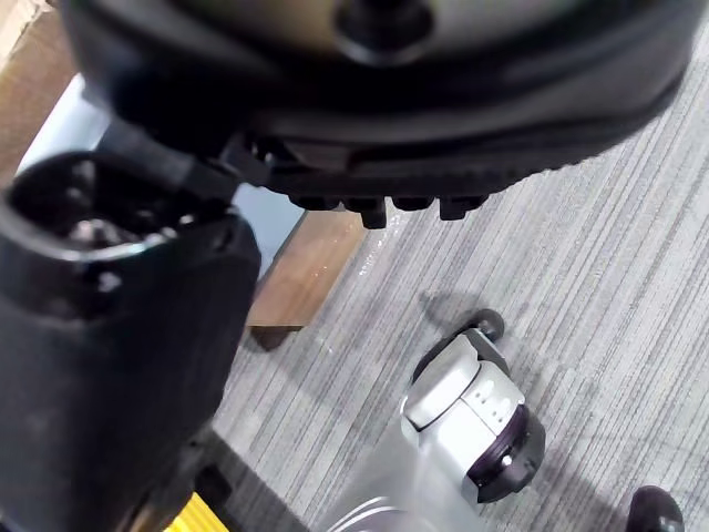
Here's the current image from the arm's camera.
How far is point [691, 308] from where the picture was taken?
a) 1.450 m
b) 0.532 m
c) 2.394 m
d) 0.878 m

b) 0.532 m

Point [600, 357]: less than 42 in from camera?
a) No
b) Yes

b) Yes

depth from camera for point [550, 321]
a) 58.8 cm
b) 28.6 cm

a) 58.8 cm

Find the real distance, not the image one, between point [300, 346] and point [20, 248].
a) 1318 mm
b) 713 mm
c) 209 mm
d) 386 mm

b) 713 mm

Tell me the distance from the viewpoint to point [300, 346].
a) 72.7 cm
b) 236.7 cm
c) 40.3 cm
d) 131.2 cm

a) 72.7 cm

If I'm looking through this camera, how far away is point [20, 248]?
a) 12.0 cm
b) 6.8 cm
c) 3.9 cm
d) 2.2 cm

c) 3.9 cm

